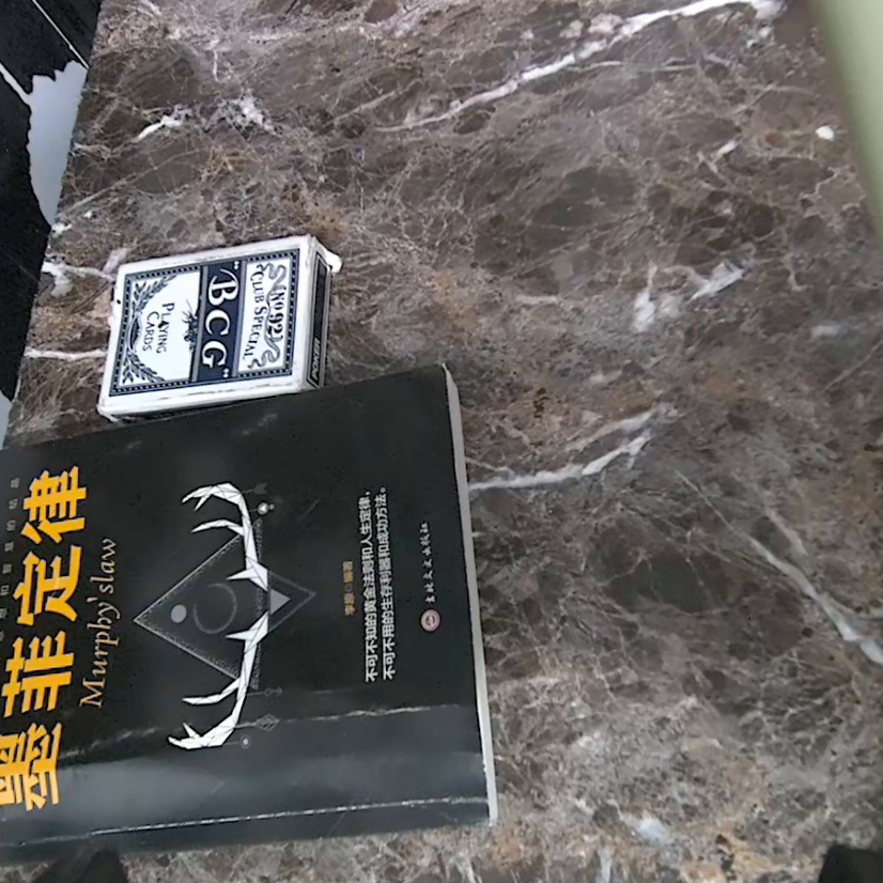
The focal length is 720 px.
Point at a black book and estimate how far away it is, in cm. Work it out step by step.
Pixel: (210, 646)
Edges: (166, 417), (205, 845)
Apparent size = sqrt((205 - 166)^2 + (845 - 417)^2) = 430 px
Actual size ≈ 14.8 cm
Depth = focal length * actual size / apparent size = 720 * 14.8 / 430 = 24.8 cm
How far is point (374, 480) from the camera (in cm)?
25.9
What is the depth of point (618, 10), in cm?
32.2
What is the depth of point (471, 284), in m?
0.29
